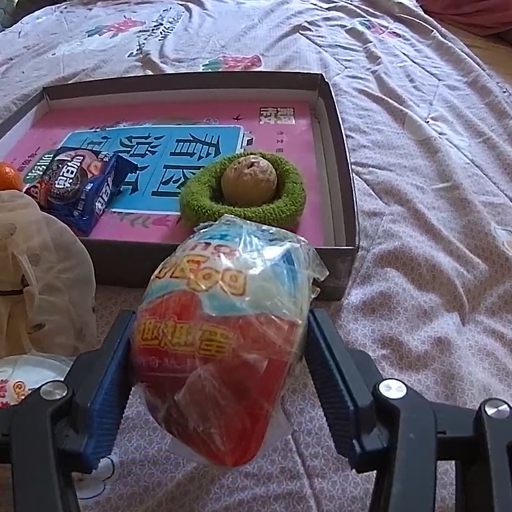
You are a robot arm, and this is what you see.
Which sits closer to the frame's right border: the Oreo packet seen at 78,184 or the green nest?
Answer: The green nest
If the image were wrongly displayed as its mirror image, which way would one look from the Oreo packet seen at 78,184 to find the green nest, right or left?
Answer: Left
